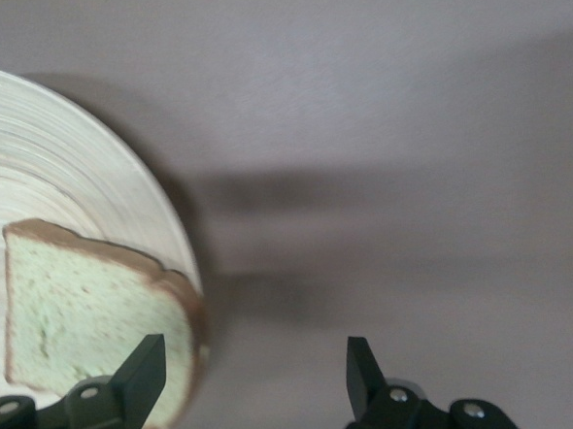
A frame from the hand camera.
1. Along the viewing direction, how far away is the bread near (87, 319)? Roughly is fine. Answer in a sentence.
Relative to the camera, the bread near (87, 319) sits at a depth of 23 cm.
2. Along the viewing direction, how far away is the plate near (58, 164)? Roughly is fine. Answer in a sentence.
Relative to the camera, the plate near (58, 164) sits at a depth of 23 cm.
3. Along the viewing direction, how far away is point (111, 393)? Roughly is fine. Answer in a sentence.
Relative to the camera, point (111, 393) sits at a depth of 11 cm.
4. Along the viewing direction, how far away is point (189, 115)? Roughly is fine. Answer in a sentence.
Relative to the camera, point (189, 115) sits at a depth of 25 cm.
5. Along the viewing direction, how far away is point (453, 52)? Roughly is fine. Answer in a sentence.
Relative to the camera, point (453, 52) sits at a depth of 23 cm.
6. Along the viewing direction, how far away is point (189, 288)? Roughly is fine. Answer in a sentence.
Relative to the camera, point (189, 288) sits at a depth of 23 cm.
